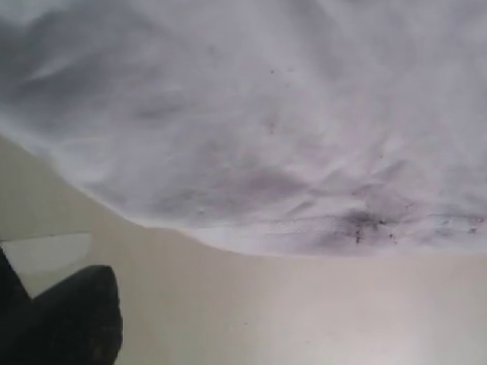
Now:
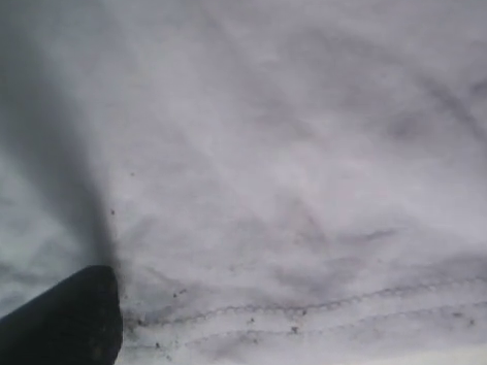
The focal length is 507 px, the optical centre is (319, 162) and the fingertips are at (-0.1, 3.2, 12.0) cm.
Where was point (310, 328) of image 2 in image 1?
[482, 229]
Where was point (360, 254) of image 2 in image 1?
out of view
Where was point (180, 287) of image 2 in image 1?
[409, 202]
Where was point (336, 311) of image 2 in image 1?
out of view
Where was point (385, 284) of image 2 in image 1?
out of view
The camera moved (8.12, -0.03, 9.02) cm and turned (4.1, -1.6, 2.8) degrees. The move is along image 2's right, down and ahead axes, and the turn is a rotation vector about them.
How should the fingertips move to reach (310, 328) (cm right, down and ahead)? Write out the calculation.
Match in image 1: (482, 229)
Lens distortion: small
With the camera's turn undone = (482, 229) rotated by (-4.1, 1.6, -2.8) degrees = (504, 259)
Disparity in x = 504 - 310 = 194 px
Pixels from centre = 504 - 319 = 185 px
Depth = (focal length * move right - pixels from centre * move ahead) / disparity = (507 * 8.12 - 185 * 9.02) / 194 = (4116.84 - 1668.7) / 194 = 2448.14 / 194 = 12.6 cm
Right of the camera = (x - centre x) * depth / focal length = (310 - 319) * 12.6 / 507 = -0.2 cm
Down from the camera = (y - centre y) * depth / focal length = (328 - 162) * 12.6 / 507 = 4.1 cm
Offset = (right, down, depth) - fingertips = (-0.2, 4.1, 12.6) - (-0.1, 3.2, 12.0) = (-0.1, 0.9, 0.6) cm
Is that point where the fingertips would close? maybe
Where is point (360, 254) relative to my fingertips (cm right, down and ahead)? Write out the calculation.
Match in image 1: out of view, so can't triangulate
Depth ≈ 12.0 cm
Right of the camera = (x - centre x) * depth / focal length = (360 - 319) * 12.0 / 507 = 1.0 cm
Down from the camera = (y - centre y) * depth / focal length = (254 - 162) * 12.0 / 507 = 2.2 cm
Offset = (right, down, depth) - fingertips = (1.0, 2.2, 12.0) - (-0.1, 3.2, 12.0) = (1.1, -1.0, 0.0) cm
Is that point where the fingertips would close? yes
